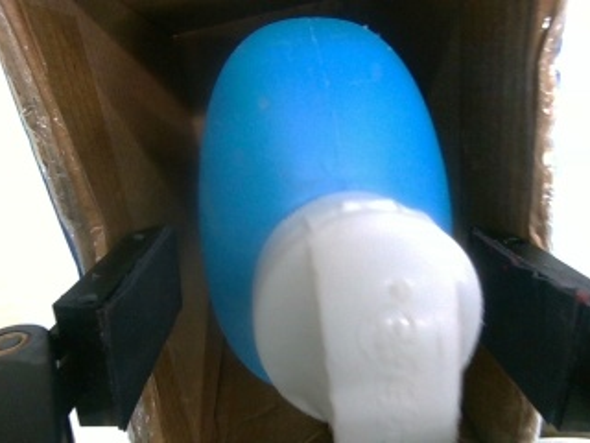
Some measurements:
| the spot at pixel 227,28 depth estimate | 22 centimetres |
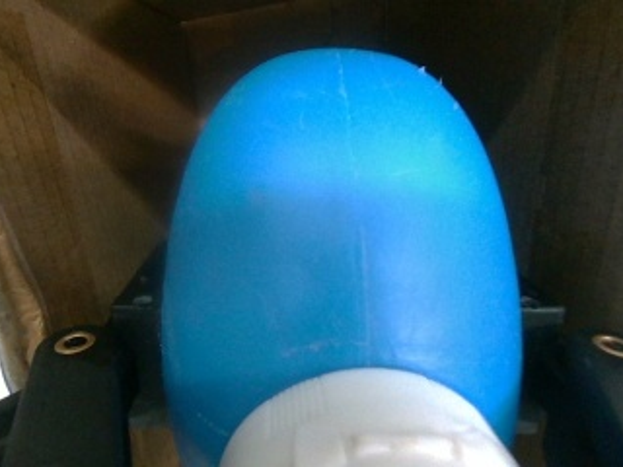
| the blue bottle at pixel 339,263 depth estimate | 7 centimetres |
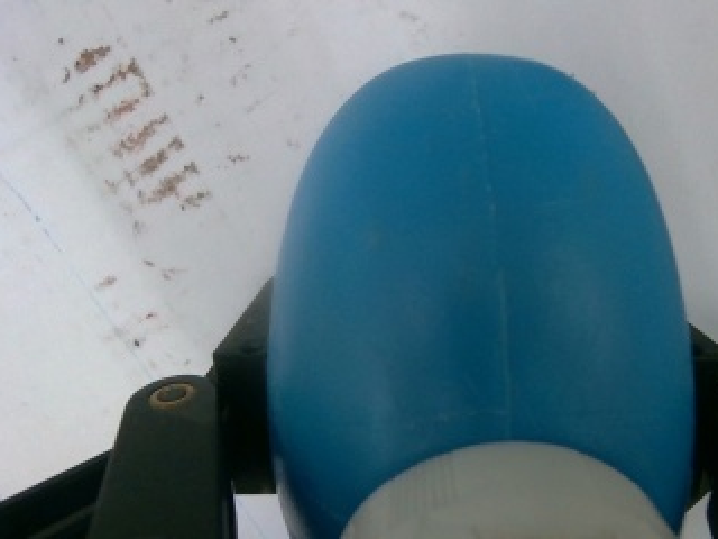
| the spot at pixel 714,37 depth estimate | 18 centimetres |
